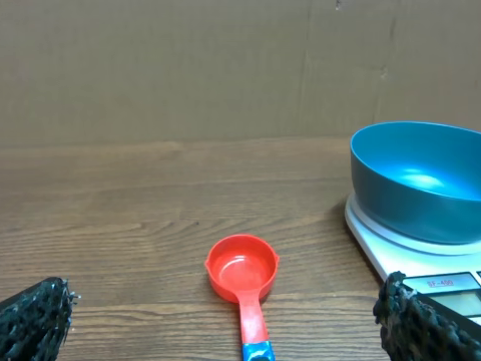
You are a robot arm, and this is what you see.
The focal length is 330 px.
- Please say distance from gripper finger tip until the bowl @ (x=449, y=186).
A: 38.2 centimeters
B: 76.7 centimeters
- A: 38.2 centimeters
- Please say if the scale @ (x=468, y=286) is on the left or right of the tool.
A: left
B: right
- B: right
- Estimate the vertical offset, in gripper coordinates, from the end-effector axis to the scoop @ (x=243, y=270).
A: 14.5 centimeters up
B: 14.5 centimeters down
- B: 14.5 centimeters down
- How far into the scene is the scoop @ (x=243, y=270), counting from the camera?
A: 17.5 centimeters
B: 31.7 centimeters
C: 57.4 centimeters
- B: 31.7 centimeters
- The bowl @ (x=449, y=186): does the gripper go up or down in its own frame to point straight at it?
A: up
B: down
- B: down
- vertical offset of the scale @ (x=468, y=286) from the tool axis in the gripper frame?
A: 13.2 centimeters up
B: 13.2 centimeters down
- B: 13.2 centimeters down
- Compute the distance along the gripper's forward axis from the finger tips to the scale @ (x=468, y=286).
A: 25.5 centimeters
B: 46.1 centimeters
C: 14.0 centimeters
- C: 14.0 centimeters
